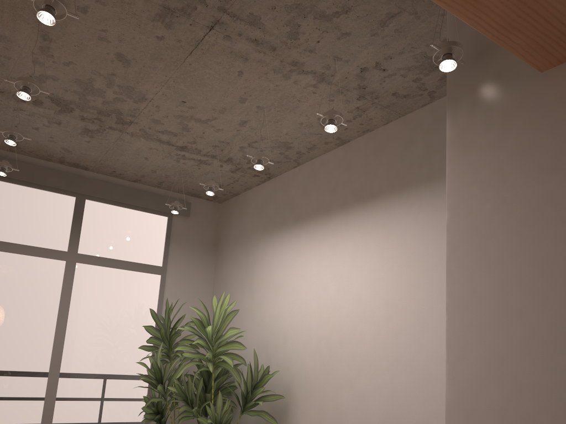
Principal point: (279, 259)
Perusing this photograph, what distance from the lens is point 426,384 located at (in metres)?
3.05

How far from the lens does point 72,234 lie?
5.08 meters

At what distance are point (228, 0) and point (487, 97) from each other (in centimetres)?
139

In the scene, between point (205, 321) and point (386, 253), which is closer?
point (386, 253)

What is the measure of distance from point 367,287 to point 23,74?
2.87m

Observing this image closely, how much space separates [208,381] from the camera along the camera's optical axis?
454 centimetres

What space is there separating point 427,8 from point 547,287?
157 centimetres

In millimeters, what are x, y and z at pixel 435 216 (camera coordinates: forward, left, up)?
(3197, -1025, 280)

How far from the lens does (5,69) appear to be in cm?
335

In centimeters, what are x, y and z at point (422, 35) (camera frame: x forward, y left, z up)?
(270, -79, 124)

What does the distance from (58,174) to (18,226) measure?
2.19ft

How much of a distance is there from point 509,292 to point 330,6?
5.54 ft

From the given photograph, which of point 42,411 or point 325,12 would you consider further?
point 42,411

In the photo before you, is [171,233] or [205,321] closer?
[205,321]

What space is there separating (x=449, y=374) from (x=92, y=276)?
4091 mm

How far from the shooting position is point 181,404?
551 centimetres

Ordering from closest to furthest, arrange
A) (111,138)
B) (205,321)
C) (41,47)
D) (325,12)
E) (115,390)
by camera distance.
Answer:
1. (325,12)
2. (41,47)
3. (205,321)
4. (111,138)
5. (115,390)

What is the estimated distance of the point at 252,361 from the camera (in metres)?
4.84

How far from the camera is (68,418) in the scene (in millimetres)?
4859

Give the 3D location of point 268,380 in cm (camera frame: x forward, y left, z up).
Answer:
(410, 9, -102)

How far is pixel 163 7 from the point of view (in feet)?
8.60

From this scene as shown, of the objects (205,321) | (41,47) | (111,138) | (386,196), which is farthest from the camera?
(111,138)

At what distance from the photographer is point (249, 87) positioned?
11.0ft
